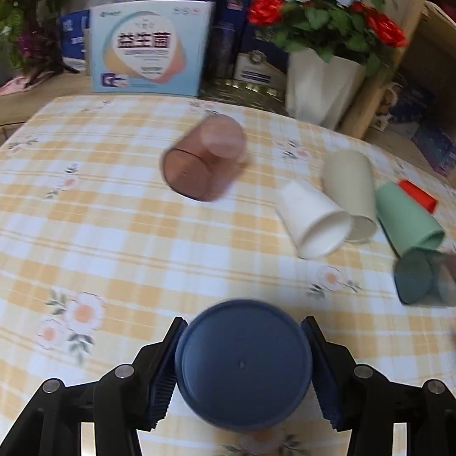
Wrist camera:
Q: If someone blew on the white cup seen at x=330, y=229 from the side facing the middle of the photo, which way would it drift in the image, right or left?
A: right
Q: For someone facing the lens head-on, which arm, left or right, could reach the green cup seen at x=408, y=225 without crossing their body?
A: left
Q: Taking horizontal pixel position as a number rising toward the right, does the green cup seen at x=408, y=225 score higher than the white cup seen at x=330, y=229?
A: yes
